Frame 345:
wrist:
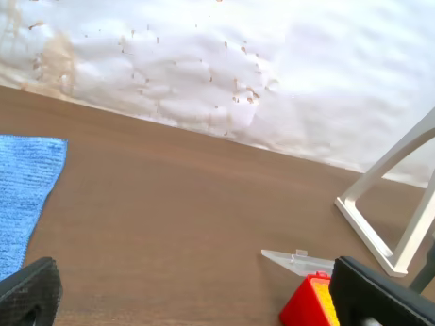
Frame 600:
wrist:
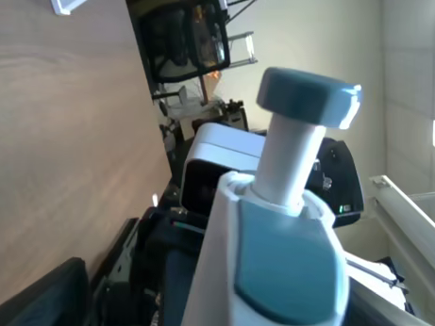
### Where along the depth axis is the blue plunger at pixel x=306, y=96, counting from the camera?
approximately 0.050 meters

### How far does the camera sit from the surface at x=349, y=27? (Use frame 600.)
approximately 4.231 meters

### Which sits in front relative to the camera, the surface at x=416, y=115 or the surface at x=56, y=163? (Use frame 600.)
the surface at x=56, y=163

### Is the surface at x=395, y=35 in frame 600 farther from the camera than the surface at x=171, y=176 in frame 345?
yes

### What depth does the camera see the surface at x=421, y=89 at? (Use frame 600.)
approximately 3.888 meters

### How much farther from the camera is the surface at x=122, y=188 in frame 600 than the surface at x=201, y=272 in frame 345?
0.300 meters

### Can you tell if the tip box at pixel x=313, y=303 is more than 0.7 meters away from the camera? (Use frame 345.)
no

